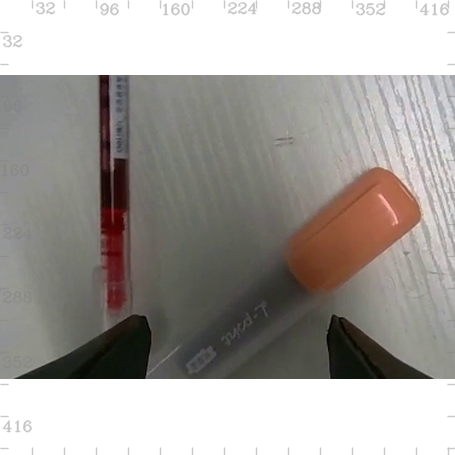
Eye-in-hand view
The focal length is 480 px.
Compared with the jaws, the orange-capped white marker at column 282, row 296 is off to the right.
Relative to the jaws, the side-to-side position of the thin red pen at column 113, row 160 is four centimetres left.
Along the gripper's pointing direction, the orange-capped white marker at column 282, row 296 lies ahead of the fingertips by two centimetres.
